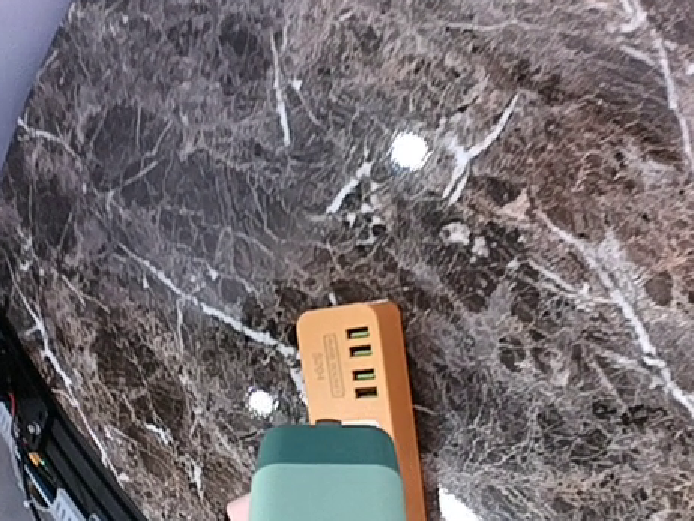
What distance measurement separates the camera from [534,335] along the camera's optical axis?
252 millimetres

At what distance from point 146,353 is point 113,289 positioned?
6.5 cm

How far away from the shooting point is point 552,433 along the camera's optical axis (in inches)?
9.58

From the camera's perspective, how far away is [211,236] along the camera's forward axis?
0.349m

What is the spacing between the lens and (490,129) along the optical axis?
26.6cm

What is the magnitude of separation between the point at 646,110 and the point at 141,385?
0.391m

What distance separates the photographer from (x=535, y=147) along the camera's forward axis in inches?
10.04

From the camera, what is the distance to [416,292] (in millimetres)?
281

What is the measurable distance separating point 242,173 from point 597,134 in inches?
8.72

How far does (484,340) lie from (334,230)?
0.108 metres

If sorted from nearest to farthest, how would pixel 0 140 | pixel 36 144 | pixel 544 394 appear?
pixel 544 394 < pixel 36 144 < pixel 0 140

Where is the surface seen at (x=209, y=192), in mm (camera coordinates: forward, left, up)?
(351, 96, 48)

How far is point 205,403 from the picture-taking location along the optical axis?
1.134 feet

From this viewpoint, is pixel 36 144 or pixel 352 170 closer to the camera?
pixel 352 170

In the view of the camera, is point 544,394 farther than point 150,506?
No

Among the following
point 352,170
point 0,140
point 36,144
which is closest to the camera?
point 352,170

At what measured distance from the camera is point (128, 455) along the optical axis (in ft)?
1.257

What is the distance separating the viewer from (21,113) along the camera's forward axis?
493 millimetres

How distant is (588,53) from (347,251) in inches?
7.00

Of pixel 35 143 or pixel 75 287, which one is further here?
pixel 35 143

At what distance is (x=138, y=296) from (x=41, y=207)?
0.183 metres

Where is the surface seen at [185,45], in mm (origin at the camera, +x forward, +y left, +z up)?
(372, 126, 172)

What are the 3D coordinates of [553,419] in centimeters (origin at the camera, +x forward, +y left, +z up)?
(24.4, -10.8, -8.1)
